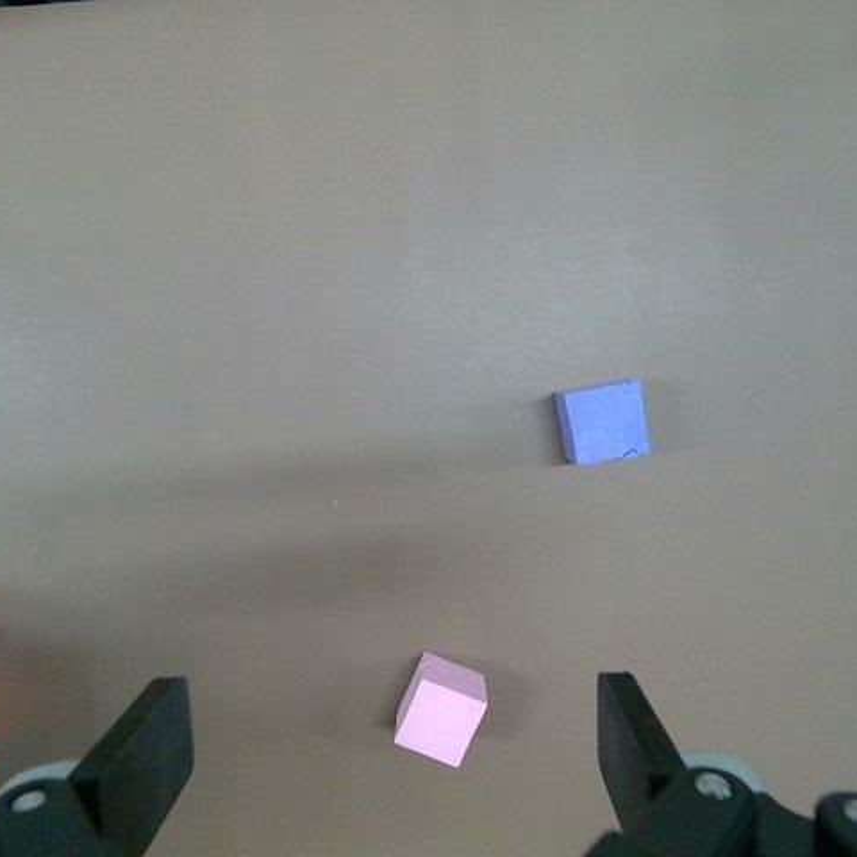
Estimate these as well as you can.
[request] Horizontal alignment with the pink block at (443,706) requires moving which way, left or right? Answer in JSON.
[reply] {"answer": "right"}
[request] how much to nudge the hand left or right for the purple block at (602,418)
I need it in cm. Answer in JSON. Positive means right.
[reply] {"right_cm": 14.2}
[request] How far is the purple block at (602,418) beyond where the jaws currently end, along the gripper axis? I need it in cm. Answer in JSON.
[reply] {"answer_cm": 39.0}
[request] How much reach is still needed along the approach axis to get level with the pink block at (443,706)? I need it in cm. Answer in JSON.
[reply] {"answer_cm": 38.4}
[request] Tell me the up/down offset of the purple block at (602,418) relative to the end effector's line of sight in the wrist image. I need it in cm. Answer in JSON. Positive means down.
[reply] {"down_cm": -2.5}
